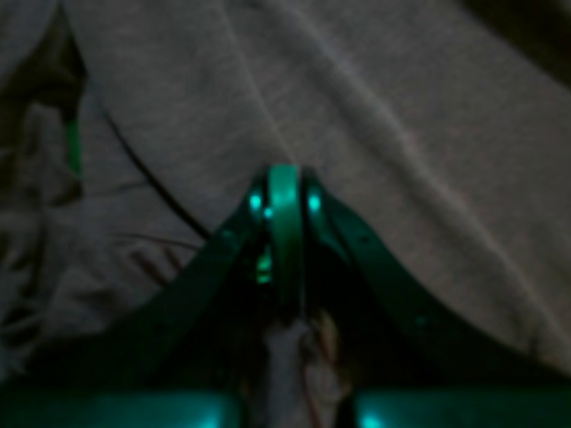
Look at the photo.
Query: Pixel 132,35 or pixel 218,278: which one is nearer the camera?
Result: pixel 218,278
Query: Please report the distance between the lens and pixel 224,188.
Result: approximately 12.1 centimeters
Query: distance from pixel 132,35 to pixel 162,271?
Result: approximately 9.1 centimeters
